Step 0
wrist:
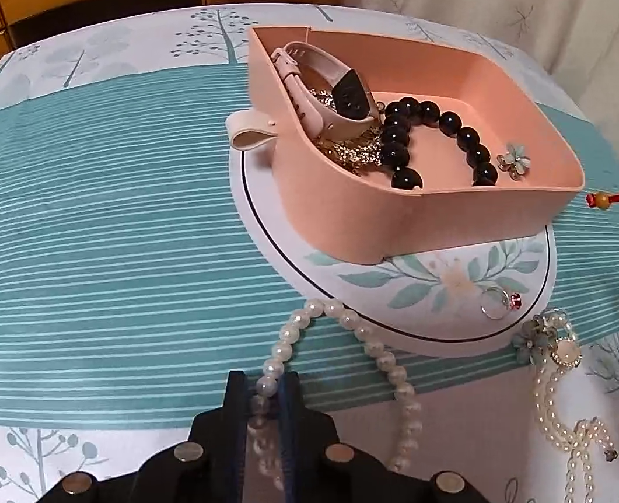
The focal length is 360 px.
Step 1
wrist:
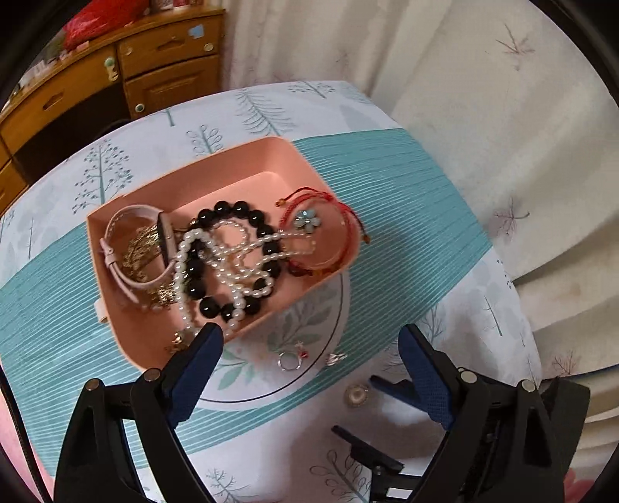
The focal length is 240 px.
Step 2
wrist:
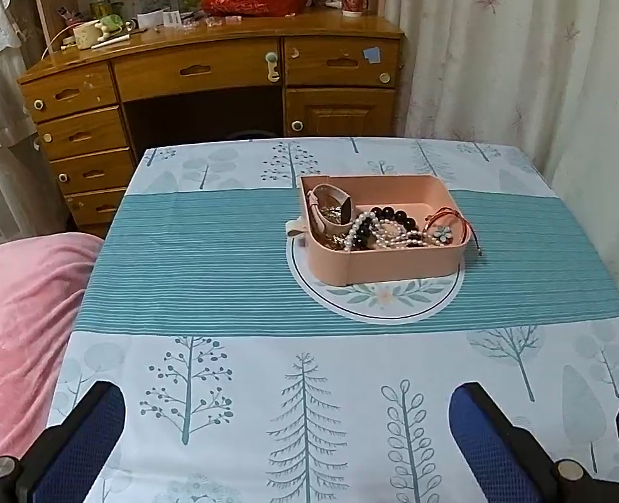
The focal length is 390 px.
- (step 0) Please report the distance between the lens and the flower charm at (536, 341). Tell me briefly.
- About 154 millimetres.
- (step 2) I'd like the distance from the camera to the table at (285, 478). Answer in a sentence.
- I'd estimate 263 millimetres.
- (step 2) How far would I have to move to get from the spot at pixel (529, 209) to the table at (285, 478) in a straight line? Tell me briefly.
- roughly 486 millimetres
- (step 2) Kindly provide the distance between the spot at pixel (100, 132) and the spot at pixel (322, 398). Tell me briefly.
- Best guess: 1150 millimetres.
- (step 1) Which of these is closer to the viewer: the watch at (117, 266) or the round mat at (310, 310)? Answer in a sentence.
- The watch is the nearer one.
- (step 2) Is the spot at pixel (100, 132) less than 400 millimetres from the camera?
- no
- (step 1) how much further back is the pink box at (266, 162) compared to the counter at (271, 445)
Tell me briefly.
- Roughly 71 millimetres.
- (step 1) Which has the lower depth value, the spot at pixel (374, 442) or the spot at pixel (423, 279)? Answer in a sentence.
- The nearer one is the spot at pixel (374, 442).
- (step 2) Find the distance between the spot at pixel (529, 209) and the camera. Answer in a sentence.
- The spot at pixel (529, 209) sits about 508 millimetres away.
